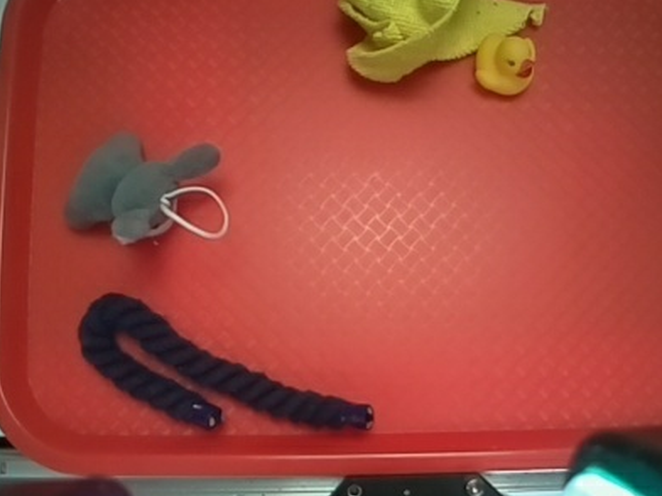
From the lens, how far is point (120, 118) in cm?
31.1

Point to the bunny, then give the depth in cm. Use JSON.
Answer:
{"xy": [135, 186], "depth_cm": 26.2}

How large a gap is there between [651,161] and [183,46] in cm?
26.0

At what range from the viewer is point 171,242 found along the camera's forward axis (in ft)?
0.967

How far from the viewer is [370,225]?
29.2cm

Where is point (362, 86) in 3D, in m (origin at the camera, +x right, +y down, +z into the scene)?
(0.017, -0.086, 0.308)

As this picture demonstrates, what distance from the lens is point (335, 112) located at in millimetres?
306

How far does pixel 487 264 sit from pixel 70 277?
216mm

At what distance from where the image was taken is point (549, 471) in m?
0.256

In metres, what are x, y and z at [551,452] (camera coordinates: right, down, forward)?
(0.105, 0.097, 0.250)

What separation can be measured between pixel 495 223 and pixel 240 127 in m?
0.143

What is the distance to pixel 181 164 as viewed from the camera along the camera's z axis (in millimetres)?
266

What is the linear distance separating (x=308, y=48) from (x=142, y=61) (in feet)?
0.296

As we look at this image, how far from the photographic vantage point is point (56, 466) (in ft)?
0.869

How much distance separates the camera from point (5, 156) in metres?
0.295
